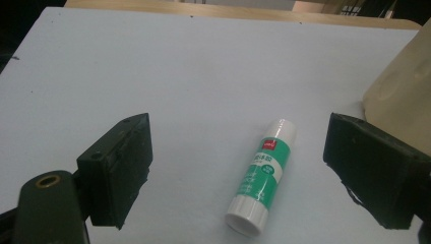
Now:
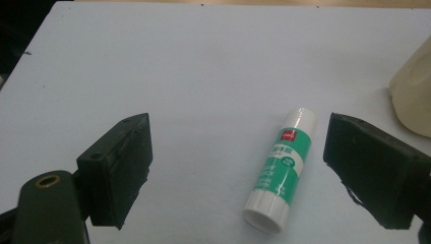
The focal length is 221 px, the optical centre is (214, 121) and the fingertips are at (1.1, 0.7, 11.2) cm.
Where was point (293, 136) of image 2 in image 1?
[273, 145]
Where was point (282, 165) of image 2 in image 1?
[262, 172]
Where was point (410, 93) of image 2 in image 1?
[379, 107]
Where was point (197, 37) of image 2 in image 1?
[186, 47]
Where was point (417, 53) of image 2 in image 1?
[385, 71]
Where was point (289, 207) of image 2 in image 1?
[268, 212]
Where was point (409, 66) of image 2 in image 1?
[379, 82]
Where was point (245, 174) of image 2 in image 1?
[228, 180]
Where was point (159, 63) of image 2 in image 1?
[148, 71]
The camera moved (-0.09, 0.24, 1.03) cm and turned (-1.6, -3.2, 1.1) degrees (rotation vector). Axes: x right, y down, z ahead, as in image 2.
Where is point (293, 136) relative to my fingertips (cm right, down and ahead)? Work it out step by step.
In image 1: (273, 145)
Lens distortion: small
Without the rotation = (273, 145) rotated by (1.6, 3.2, -1.1) degrees = (287, 138)
Disparity in x = 287 - 293 = -6 px, too small to triangulate
Depth ≈ 15.8 cm
Right of the camera = (x - centre x) · depth / focal length = (293 - 214) · 15.8 / 221 = 5.6 cm
Down from the camera = (y - centre y) · depth / focal length = (136 - 121) · 15.8 / 221 = 1.1 cm
Offset = (right, down, depth) - fingertips = (5.6, 1.1, 15.8) - (1.1, 0.7, 11.2) = (4.5, 0.4, 4.6) cm
Between the fingers? no
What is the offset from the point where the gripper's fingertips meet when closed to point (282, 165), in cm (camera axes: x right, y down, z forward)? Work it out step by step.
In image 1: (262, 172)
Lens distortion: small
Without the rotation = (262, 172) rotated by (1.6, 3.2, -1.1) degrees = (276, 165)
Disparity in x = 276 - 282 = -6 px, too small to triangulate
Depth ≈ 14.2 cm
Right of the camera = (x - centre x) · depth / focal length = (282 - 214) · 14.2 / 221 = 4.4 cm
Down from the camera = (y - centre y) · depth / focal length = (165 - 121) · 14.2 / 221 = 2.8 cm
Offset = (right, down, depth) - fingertips = (4.4, 2.8, 14.2) - (1.1, 0.7, 11.2) = (3.3, 2.1, 3.0) cm
Between the fingers? no
